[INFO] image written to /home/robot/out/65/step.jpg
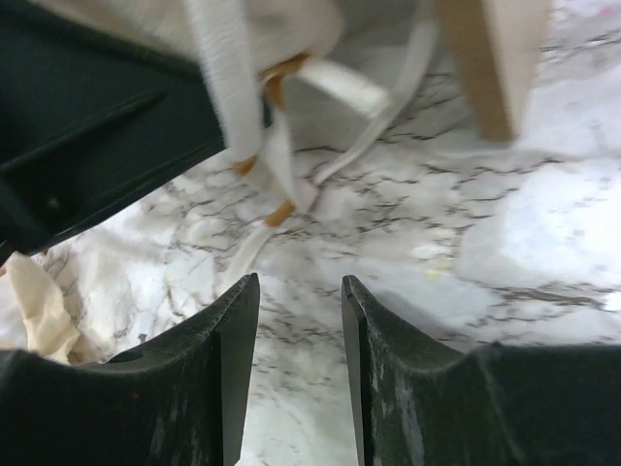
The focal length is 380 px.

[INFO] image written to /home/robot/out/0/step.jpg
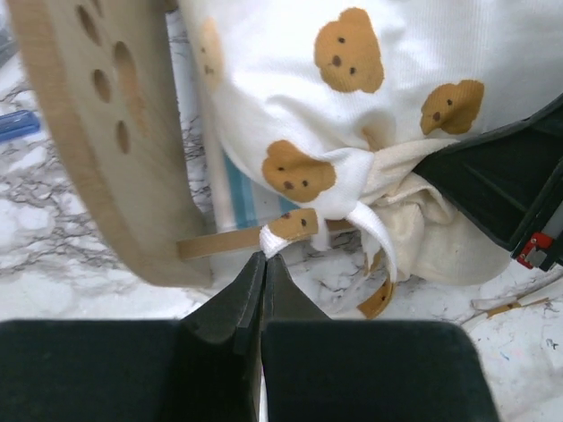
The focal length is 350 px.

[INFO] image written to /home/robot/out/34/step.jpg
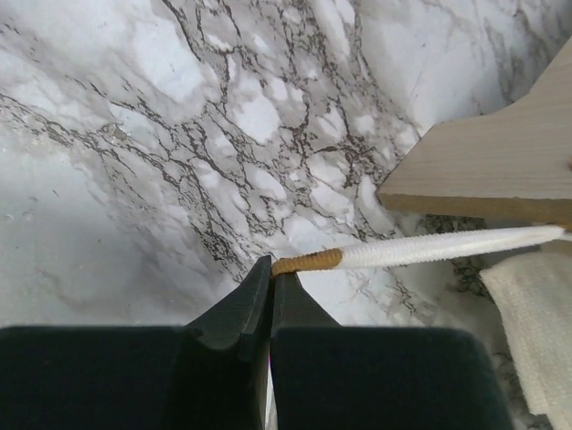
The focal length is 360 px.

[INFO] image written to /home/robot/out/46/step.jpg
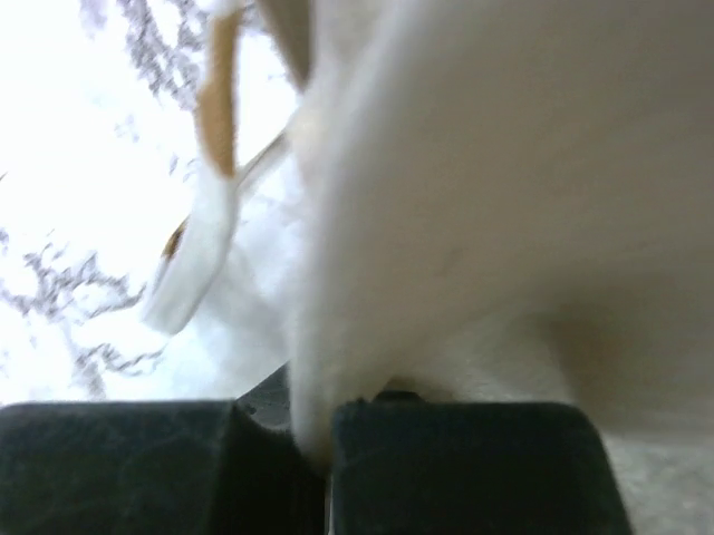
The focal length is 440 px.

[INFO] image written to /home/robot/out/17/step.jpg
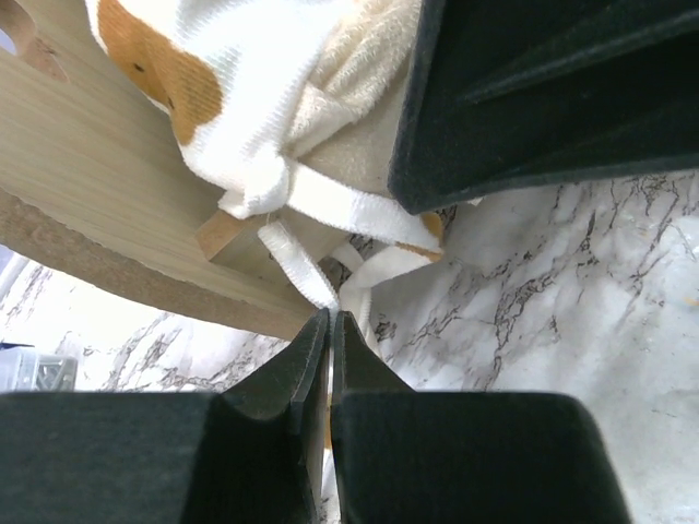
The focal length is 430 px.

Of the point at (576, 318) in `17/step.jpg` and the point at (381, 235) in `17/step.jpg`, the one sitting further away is the point at (576, 318) in `17/step.jpg`.
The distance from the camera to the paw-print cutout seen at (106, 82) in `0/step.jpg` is 15 cm.
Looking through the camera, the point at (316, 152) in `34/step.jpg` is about 19 cm away.
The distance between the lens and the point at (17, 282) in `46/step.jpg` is 18 cm.
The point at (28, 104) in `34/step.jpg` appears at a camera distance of 12 cm.
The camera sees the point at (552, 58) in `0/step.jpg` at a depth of 18 cm.
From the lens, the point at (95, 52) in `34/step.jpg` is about 13 cm away.
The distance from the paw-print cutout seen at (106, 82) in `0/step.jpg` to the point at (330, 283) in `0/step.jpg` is 26 cm.
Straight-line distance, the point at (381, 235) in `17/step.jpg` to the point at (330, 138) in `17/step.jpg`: 3 cm.
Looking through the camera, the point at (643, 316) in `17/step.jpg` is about 19 cm away.
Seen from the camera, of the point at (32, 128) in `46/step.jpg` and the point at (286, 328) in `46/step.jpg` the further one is the point at (32, 128) in `46/step.jpg`.
